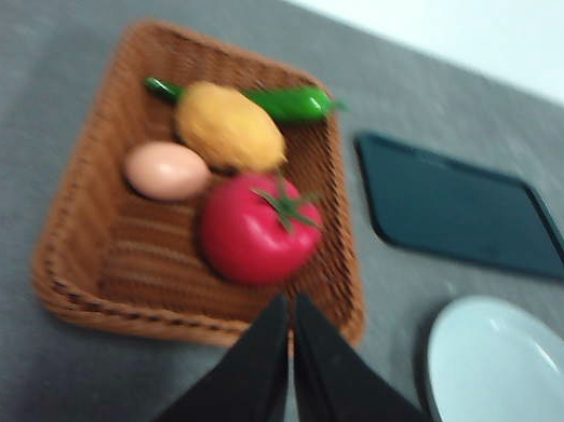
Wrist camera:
Query: Ignore everything else; how wide is the pale egg?
Result: 43mm
Query: Estimate the actual length of the pale egg.
Result: 61mm
Query: Report the depth value at the wicker basket.
Result: 290mm
Query: Which object lies further away from the lens, the tomato or the yellow-orange fruit?
Result: The yellow-orange fruit
Query: Looking at this photo, what's the depth of the pale egg?
Result: 345mm
